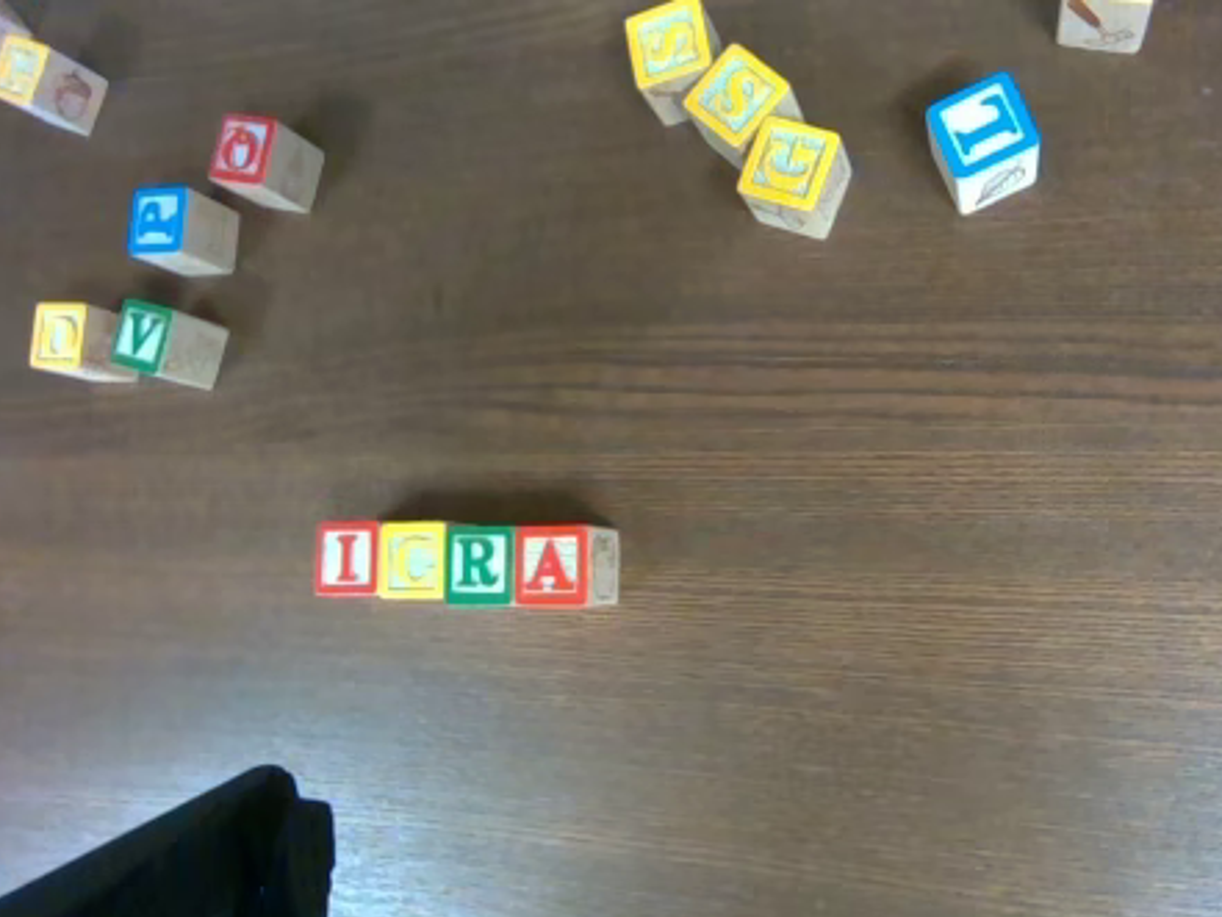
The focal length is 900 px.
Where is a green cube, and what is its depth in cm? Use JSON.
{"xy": [480, 566], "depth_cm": 34.6}
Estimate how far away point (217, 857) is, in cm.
7.6
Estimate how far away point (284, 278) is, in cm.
41.9
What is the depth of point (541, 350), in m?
0.380
